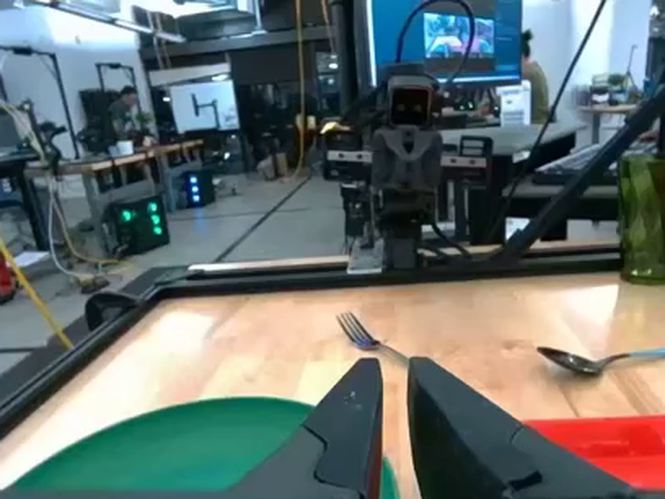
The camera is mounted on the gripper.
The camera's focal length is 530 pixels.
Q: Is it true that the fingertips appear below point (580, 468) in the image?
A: No.
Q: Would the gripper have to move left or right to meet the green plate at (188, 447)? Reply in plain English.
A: Left, as far as I can tell.
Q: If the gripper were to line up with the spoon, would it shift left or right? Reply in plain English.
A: Right, no doubt.
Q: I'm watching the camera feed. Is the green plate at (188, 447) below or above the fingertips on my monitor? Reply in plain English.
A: In the image, the green plate at (188, 447) is below the fingertips.
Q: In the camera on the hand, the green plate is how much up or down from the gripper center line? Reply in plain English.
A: Go 18.2 centimeters down.
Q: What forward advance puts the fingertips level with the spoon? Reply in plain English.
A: 32.0 centimeters forward.
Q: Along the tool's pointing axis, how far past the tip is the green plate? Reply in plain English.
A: About 23.2 centimeters.
